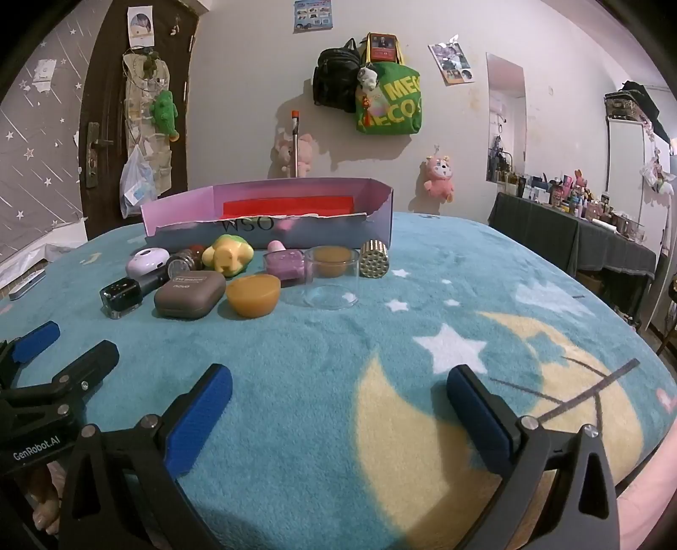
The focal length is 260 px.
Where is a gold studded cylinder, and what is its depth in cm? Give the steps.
Location: (375, 264)
Opposite edges: (359, 259), (388, 259)
Apparent span = 388 − 359 = 29 px
Physical span ≈ 2.4 cm
Depth = focal length × physical span ÷ apparent span = 260 × 2.4 ÷ 29 = 21.5 cm
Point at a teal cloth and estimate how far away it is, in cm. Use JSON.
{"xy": [285, 472], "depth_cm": 7.3}
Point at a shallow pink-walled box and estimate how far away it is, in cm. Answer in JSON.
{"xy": [201, 209], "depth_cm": 40.7}
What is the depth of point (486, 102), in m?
1.01
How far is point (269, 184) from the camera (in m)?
0.45
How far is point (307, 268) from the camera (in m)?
0.20
